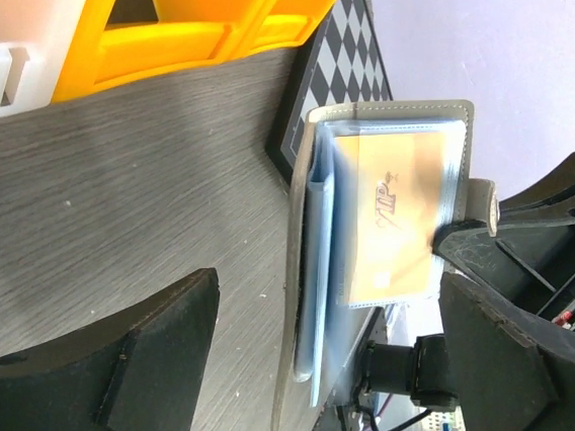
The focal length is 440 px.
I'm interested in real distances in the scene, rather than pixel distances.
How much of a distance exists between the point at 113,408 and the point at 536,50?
71.2 cm

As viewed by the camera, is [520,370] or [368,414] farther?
[368,414]

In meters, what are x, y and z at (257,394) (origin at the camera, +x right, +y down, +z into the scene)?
(-0.023, 0.142, 0.347)

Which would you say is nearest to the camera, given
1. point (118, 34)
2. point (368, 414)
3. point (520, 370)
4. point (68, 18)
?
point (520, 370)

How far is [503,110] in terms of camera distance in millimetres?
654

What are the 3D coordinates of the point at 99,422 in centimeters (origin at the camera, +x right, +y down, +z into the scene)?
(-3.2, 3.6, 7.8)

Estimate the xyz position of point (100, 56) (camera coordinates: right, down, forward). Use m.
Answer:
(-0.068, -0.058, 0.168)

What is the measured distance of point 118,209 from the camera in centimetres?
23.5

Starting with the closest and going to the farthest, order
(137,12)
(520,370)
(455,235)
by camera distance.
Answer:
(520,370)
(455,235)
(137,12)

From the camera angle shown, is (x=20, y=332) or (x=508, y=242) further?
(x=508, y=242)

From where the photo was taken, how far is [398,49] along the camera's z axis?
68.5cm

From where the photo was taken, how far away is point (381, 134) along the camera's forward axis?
18.8cm

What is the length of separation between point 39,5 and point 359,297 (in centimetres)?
16.4

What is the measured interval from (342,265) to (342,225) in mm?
19

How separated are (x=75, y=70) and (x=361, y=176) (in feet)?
0.381

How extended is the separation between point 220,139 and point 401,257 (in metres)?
0.164

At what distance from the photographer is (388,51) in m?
0.692

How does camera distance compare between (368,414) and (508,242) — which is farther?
(368,414)

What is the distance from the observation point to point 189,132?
28.5cm

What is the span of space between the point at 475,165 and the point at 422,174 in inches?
22.49

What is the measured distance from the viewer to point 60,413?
6.8cm

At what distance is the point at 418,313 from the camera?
87.0cm

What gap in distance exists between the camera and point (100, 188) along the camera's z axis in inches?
8.87
